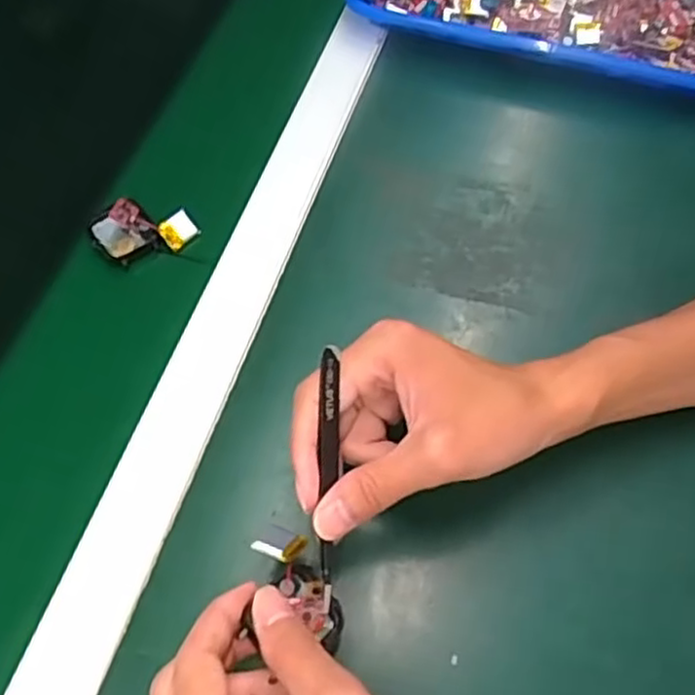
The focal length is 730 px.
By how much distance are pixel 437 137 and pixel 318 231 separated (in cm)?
12.7

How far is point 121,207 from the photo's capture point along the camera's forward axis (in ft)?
1.527

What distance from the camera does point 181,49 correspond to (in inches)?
60.96

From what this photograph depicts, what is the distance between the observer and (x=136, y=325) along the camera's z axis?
1.555 feet

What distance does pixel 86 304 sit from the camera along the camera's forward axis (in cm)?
47.0

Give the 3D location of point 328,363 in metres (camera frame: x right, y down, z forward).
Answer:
(-0.009, 0.007, 0.332)

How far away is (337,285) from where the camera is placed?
0.452 meters

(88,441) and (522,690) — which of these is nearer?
(522,690)

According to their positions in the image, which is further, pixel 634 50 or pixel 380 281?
pixel 634 50

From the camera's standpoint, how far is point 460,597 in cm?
37.1

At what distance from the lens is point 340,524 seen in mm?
325

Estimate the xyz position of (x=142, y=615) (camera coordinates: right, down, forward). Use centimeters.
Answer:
(-10.1, 13.2, 37.0)

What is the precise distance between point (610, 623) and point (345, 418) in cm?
16.6

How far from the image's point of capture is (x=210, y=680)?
27.9cm

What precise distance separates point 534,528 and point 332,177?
0.261 m

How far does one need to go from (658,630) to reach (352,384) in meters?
0.192

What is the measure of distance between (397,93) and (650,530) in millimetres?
349

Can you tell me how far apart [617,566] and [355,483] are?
150mm

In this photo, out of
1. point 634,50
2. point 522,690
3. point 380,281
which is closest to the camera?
point 522,690

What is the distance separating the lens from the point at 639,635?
357mm

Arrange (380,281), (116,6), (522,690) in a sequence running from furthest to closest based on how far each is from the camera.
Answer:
(116,6), (380,281), (522,690)

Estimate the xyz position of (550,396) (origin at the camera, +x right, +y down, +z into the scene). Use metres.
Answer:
(0.095, 0.023, 0.340)

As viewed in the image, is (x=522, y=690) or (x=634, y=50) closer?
(x=522, y=690)
